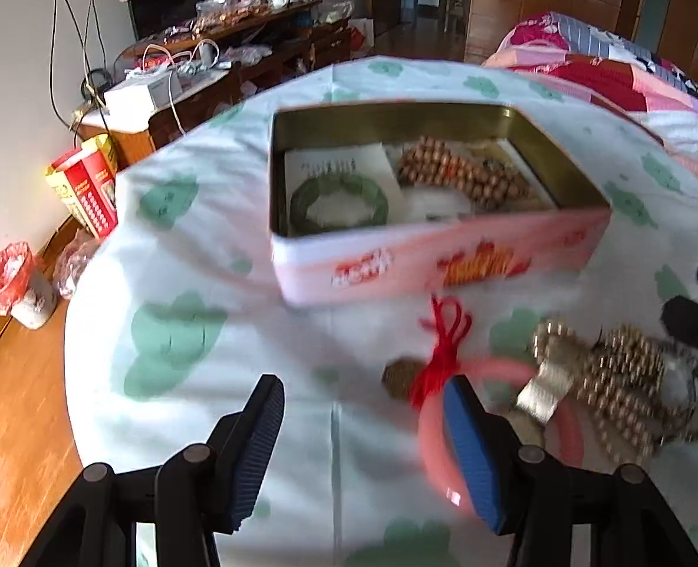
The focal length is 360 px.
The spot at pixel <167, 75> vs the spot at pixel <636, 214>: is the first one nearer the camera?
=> No.
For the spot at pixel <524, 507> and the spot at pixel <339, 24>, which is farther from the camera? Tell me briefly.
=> The spot at pixel <339, 24> is farther.
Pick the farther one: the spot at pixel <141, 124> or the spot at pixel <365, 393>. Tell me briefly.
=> The spot at pixel <141, 124>, I'd say.
